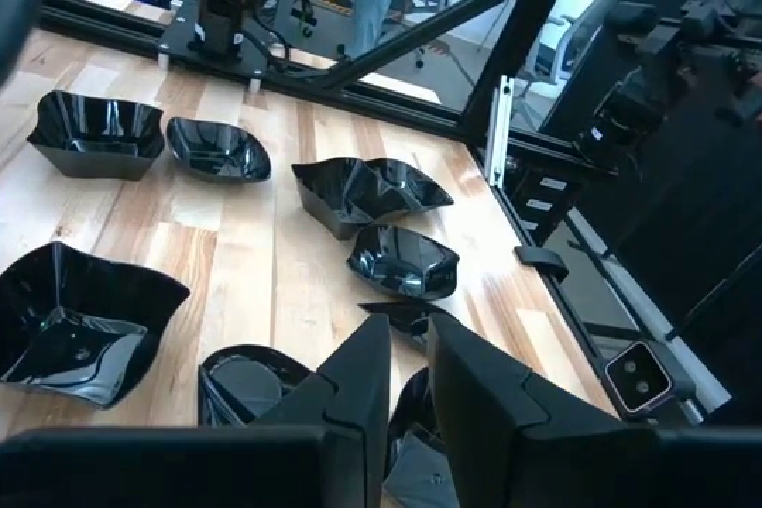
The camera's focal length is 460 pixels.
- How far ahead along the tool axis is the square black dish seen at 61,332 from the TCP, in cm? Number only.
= 13.0
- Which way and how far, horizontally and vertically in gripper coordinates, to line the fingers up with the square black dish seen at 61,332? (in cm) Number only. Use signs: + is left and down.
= 18.6, 7.2
